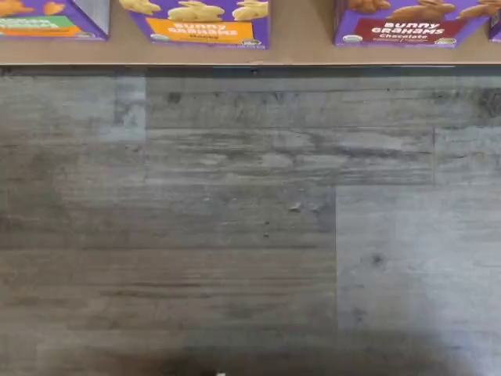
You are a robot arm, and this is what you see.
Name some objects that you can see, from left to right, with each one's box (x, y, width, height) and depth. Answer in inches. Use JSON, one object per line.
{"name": "purple snack box", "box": [120, 0, 150, 49], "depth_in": 18.4}
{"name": "purple snack box", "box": [335, 0, 157, 48], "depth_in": 18.3}

